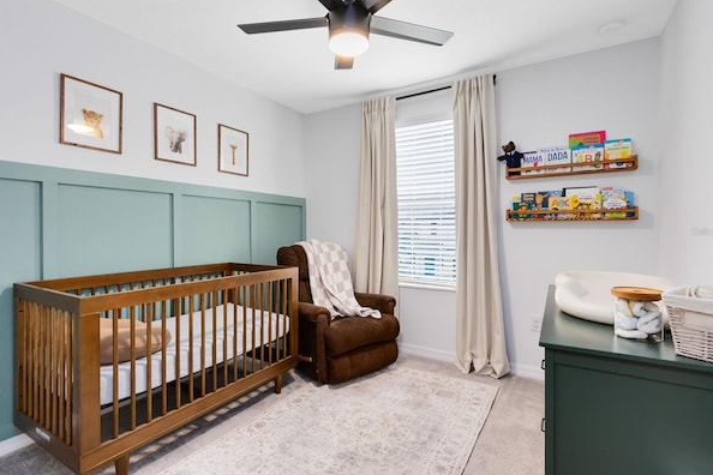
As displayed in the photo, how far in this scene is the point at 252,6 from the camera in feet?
6.48

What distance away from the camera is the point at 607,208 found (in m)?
2.49

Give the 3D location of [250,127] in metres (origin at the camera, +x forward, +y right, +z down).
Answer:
(3.24, -0.99, -1.03)

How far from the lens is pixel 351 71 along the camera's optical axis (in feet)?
9.37

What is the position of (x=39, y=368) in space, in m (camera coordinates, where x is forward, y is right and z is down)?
(1.67, -1.52, 0.63)

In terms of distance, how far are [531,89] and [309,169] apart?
225 cm

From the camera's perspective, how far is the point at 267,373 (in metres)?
2.38

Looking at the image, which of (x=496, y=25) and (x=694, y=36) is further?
(x=496, y=25)

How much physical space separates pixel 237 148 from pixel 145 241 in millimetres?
1149

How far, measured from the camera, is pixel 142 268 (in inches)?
94.6

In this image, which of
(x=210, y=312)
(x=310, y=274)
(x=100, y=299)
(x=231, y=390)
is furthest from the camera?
(x=310, y=274)

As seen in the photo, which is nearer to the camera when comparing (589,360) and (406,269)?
(589,360)

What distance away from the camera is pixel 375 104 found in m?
3.37

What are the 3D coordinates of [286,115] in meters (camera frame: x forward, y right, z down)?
(3.67, -0.74, -1.29)

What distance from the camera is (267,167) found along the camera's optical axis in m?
3.44

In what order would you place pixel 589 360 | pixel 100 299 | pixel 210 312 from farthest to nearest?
pixel 210 312 → pixel 100 299 → pixel 589 360

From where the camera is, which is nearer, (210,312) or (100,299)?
(100,299)

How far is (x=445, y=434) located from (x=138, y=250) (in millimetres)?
2269

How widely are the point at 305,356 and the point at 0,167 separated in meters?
2.13

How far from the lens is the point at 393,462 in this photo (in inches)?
70.0

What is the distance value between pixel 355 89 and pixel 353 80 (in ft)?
0.63

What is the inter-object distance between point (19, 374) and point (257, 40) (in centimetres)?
238

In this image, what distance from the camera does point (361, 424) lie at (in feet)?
6.92
